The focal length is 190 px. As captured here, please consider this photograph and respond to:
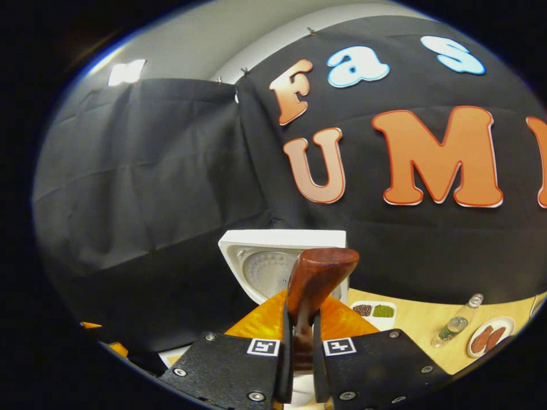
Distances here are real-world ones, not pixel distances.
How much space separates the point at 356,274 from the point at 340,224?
241 mm

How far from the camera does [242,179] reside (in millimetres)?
898

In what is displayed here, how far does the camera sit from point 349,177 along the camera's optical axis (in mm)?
551

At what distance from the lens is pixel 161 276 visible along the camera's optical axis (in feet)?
2.151

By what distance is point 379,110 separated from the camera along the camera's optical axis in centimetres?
40.4

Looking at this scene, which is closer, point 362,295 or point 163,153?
point 362,295

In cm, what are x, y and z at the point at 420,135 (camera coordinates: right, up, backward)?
(37.4, 21.5, -33.0)

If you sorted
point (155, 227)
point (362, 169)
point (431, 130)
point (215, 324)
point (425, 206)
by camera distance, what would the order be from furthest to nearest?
1. point (215, 324)
2. point (155, 227)
3. point (362, 169)
4. point (425, 206)
5. point (431, 130)

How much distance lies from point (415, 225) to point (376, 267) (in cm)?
23.3

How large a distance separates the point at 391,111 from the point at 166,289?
1.170 meters

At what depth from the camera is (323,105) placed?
54.9cm

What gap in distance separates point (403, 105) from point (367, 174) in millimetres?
272

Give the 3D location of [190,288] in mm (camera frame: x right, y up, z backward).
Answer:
(-407, -435, -721)

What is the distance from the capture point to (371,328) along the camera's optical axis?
6.8 cm

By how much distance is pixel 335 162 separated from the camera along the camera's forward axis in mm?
575

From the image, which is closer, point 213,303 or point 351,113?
point 351,113

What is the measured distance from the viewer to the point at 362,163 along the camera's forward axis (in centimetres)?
50.0

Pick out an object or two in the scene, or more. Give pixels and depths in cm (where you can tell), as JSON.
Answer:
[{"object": "two-part dish", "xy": [372, 310], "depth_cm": 42.0}, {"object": "lid", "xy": [269, 262]}]
